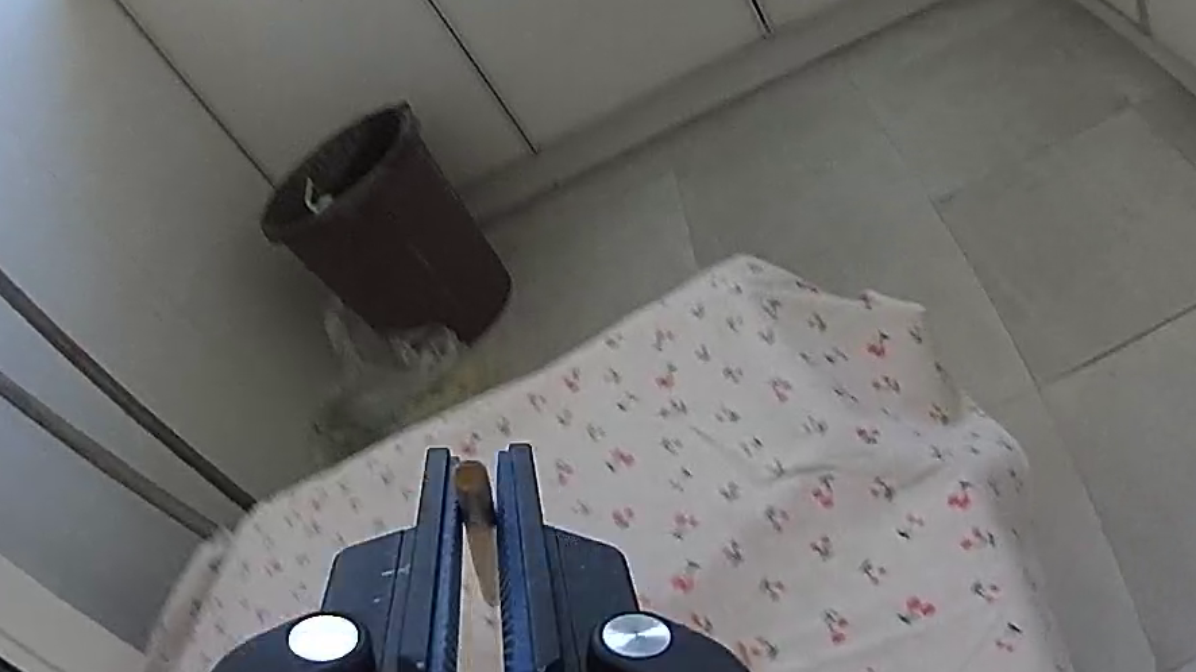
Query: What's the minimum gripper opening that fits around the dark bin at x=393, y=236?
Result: 21.4 cm
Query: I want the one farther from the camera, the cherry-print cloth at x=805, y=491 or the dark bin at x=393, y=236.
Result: It's the dark bin.
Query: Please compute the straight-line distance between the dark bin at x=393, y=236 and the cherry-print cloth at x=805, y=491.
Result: They're about 72.6 cm apart.
